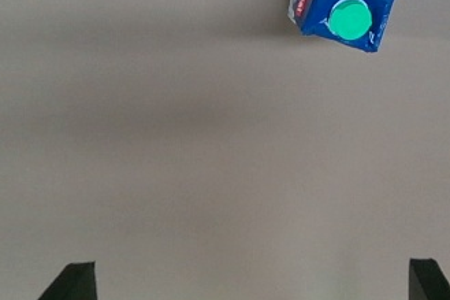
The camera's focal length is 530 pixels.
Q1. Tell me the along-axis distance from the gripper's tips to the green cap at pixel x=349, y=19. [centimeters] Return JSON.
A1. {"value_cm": 26.0}

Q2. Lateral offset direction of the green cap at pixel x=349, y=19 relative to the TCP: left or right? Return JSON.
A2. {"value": "right"}

